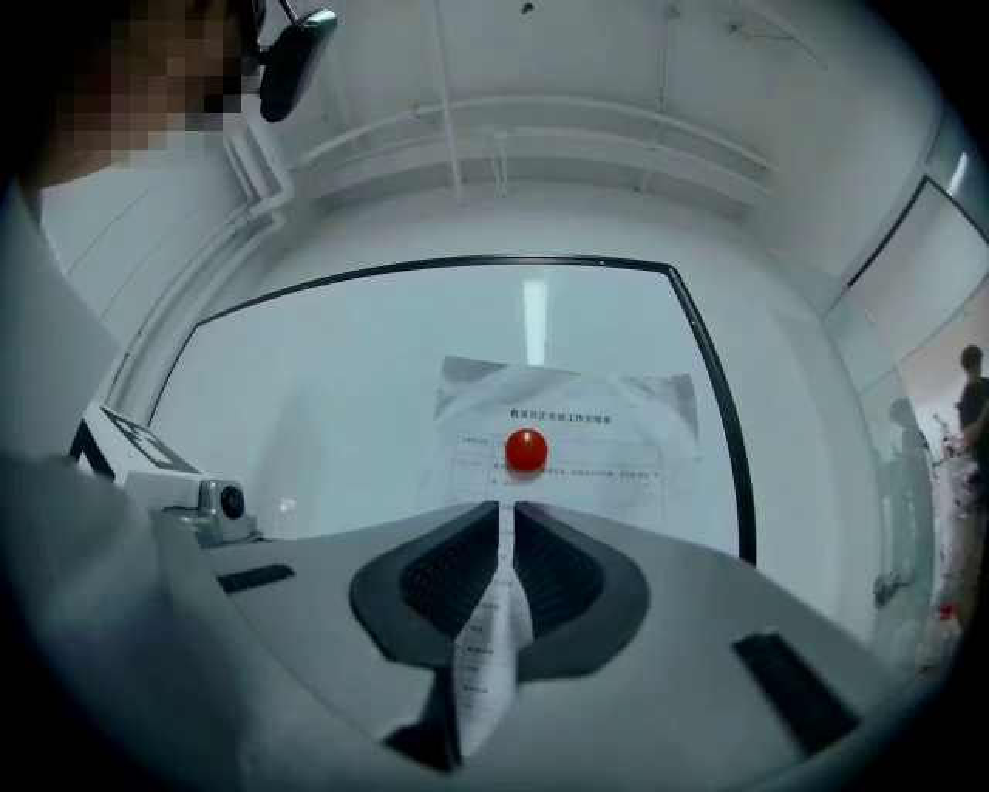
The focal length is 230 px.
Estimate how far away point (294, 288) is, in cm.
30.6
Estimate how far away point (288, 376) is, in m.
0.215
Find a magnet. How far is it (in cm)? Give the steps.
Location: (526, 450)
Edge pixels: (526, 429), (526, 474)
Span in the image = 474 − 429 = 45 px
Real span ≈ 3.0 cm
Distance = focal length × real span / span in the image = 230 × 3.0 / 45 = 15.3 cm
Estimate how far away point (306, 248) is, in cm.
125.4
